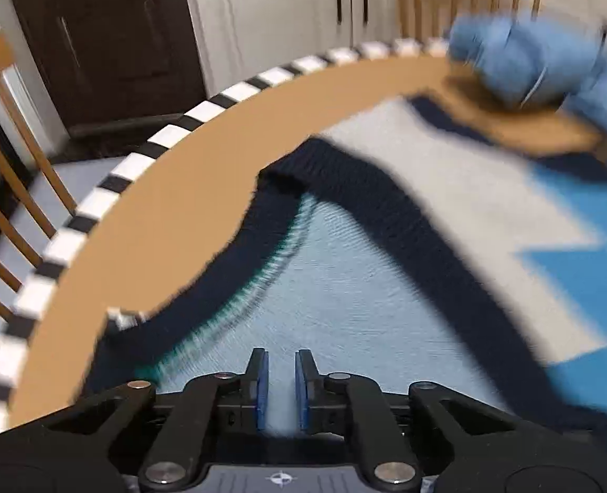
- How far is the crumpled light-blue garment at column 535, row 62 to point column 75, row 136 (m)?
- 2.117 m
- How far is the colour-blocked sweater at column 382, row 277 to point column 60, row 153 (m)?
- 2.048 m
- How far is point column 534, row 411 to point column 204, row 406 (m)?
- 0.160 m
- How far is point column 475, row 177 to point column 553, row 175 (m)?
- 0.075 m
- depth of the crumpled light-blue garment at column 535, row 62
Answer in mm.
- 290 mm
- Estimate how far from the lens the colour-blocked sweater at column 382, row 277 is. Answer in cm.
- 21.4 cm
